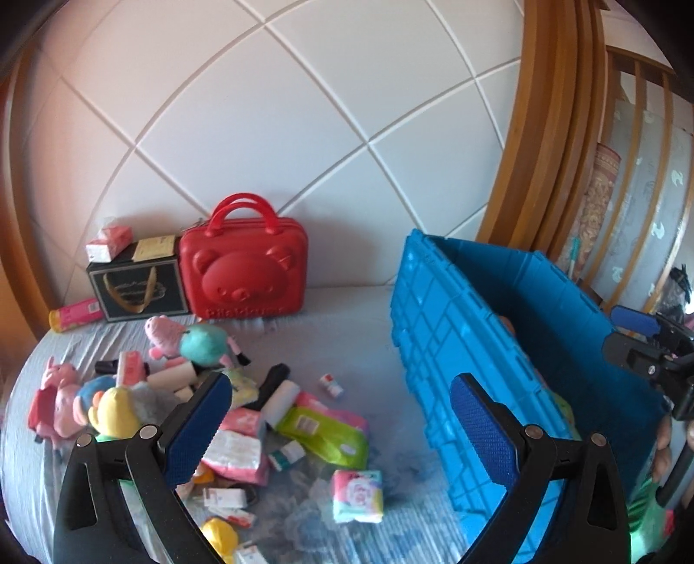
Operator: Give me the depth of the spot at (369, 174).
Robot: 66.7 centimeters
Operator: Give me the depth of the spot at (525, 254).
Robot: 58.0 centimeters
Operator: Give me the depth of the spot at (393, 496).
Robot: 36.3 centimeters
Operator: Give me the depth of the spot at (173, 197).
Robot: 54.9 centimeters
